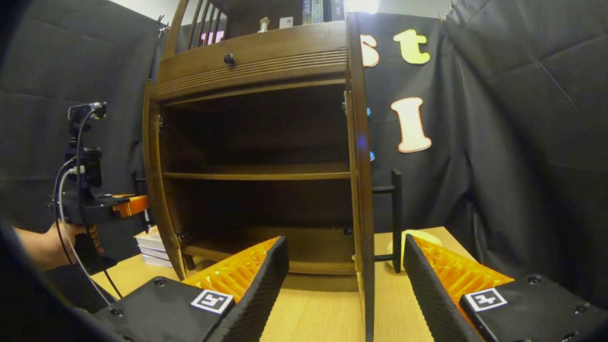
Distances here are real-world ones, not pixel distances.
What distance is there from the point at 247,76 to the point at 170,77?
26.9 cm

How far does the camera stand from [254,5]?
0.806m

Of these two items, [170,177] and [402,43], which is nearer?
[170,177]

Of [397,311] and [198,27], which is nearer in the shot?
[397,311]

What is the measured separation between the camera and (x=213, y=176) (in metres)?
0.590

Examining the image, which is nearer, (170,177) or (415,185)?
(170,177)

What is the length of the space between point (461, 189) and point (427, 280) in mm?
1219

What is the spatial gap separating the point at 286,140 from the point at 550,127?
3.206ft

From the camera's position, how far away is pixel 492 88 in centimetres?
72.6

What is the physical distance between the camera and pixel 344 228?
877 mm

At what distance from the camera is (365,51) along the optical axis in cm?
118.2

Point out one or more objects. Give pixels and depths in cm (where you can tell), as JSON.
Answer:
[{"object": "desk", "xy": [314, 326]}, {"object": "shoe cabinet", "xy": [254, 67], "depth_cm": 50.6}]

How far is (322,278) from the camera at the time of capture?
661mm

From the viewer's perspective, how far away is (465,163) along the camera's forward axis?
102.1 cm

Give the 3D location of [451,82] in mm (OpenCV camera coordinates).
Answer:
(813, -545, 1065)

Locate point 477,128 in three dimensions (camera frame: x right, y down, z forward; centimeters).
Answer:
(78.9, -19.8, 87.5)

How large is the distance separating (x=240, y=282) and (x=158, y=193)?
65.3 centimetres

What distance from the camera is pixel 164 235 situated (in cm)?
63.3
